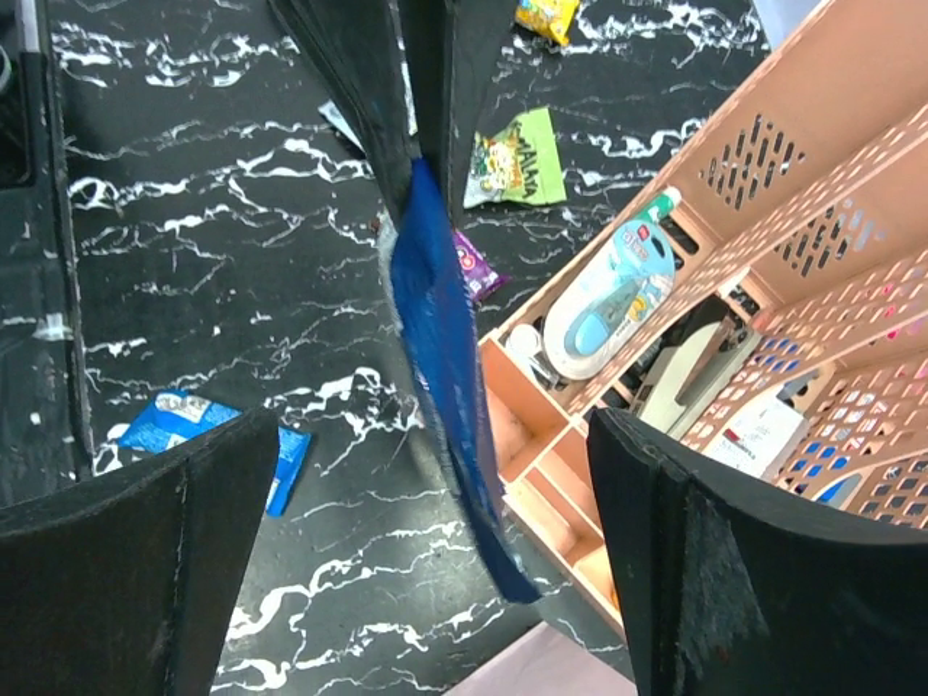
Q: how far are the fingertips from the green snack packet? I need it in centimetres.

That's about 40.4 centimetres.

